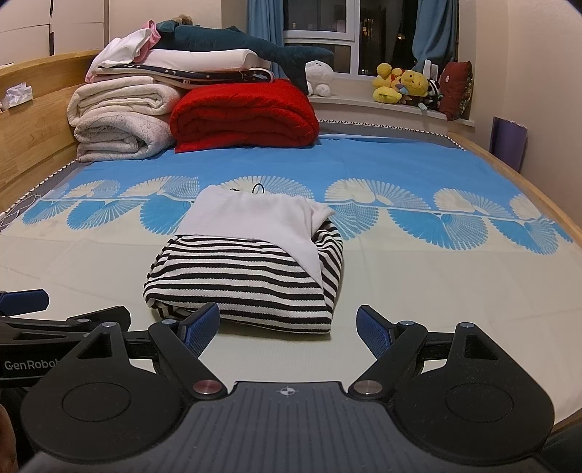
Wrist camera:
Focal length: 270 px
**Question:** Tell me how far into the scene the folded white garment at (254, 221) sits, measured from the camera.
a: 41.4 centimetres
b: 177.0 centimetres
c: 85.6 centimetres
d: 20.1 centimetres
**Answer:** a

**Question:** Which object has the greater depth, the folded black-and-white striped garment at (247, 280) or the spot at pixel (299, 113)?
a: the folded black-and-white striped garment at (247, 280)
b: the spot at pixel (299, 113)
**Answer:** b

**Question:** In this picture, how far from the camera is the spot at pixel (277, 102)?
a: 353.9 centimetres
b: 176.6 centimetres
c: 44.0 centimetres
d: 88.1 centimetres
**Answer:** d

**Question:** Tell me how far into the scene the spot at pixel (176, 89) sits, measured from the camera.
a: 196.1 centimetres
b: 281.3 centimetres
c: 136.7 centimetres
d: 95.3 centimetres
**Answer:** d

**Question:** I want the one farther from the camera, the spot at pixel (203, 86) or the spot at pixel (359, 52).
a: the spot at pixel (203, 86)
b: the spot at pixel (359, 52)
**Answer:** b

